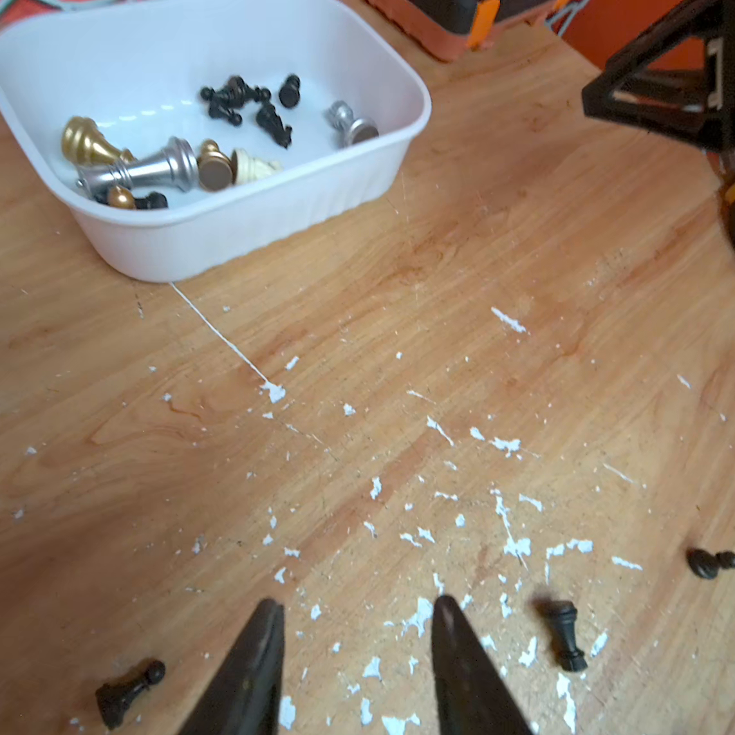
1. Work out how far the gripper fingertips are from the black rook at (567, 634). I need it in cm.
The fingertips are 17.3 cm from the black rook at (567, 634).
2. How far does the hand have to reach forward to get level with the black pawn at (129, 693) (cm)?
I'd say 3.7 cm.
3. From the wrist camera view, is the black pawn at (129, 693) on the gripper's left side? Return a boolean.
True
4. What is the up/down distance the TCP must travel in the tool frame to align with the black pawn at (129, 693) (cm)?
Just 9.5 cm down.
